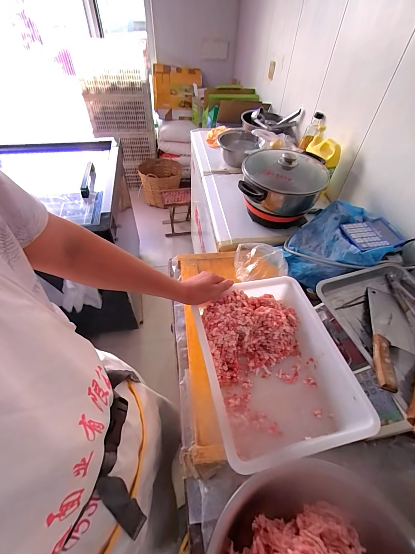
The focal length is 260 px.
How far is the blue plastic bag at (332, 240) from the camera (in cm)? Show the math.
Opposite edges: (297, 281), (374, 219)
Actual span ≈ 31.1 cm
Apparent span = √((374 - 297)² + (281 - 219)²) = 99 px
Distance = focal length · actual span / apparent span = 260 · 31.1 / 99 = 81.7 cm
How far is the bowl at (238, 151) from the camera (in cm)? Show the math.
Opposite edges: (217, 140), (258, 140)
Actual span ≈ 19.7 cm
Apparent span = 258 - 217 = 41 px
Distance = focal length · actual span / apparent span = 260 · 19.7 / 41 = 124.9 cm
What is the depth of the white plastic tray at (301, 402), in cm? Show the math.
Opposite edges: (250, 281), (304, 457)
Actual span ≈ 41.5 cm
Apparent span = √((304 - 250)² + (457 - 281)²) = 184 px
Distance = focal length · actual span / apparent span = 260 · 41.5 / 184 = 58.6 cm
